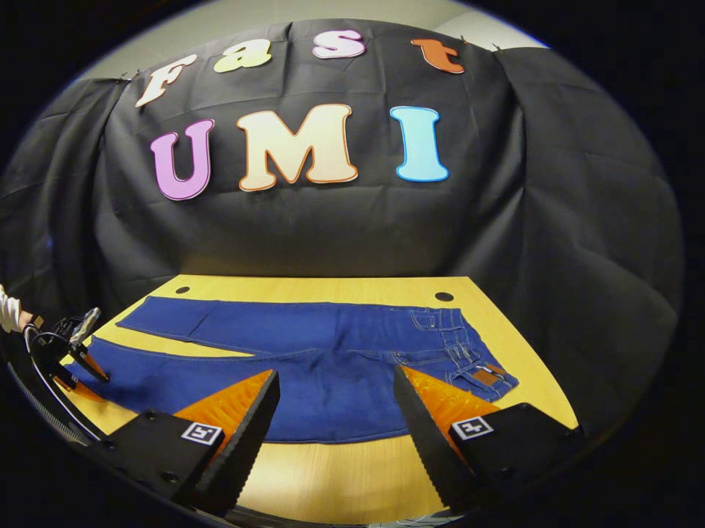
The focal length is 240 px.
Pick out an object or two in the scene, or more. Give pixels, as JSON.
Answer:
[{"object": "worktop", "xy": [342, 477]}]

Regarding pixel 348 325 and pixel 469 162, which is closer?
pixel 348 325

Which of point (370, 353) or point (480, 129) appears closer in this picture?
point (370, 353)

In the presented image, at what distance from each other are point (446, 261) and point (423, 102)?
672mm

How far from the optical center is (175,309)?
49.5cm

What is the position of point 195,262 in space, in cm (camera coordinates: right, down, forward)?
(-58.7, -0.9, 74.3)

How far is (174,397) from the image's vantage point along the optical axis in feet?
0.771

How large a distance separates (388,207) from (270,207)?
0.379 metres

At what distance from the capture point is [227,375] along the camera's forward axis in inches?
12.37

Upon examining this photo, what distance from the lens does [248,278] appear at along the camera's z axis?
2.544 ft

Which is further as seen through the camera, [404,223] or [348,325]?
[404,223]

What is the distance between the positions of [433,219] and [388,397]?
0.646 metres

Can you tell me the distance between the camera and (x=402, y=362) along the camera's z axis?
38.2 cm

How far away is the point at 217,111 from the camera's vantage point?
0.541m

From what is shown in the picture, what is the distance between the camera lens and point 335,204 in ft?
2.353

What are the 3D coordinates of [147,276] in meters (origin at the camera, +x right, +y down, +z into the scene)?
(-0.884, 0.052, 0.727)

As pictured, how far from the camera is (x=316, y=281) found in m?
0.766

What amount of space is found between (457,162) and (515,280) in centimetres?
60.4
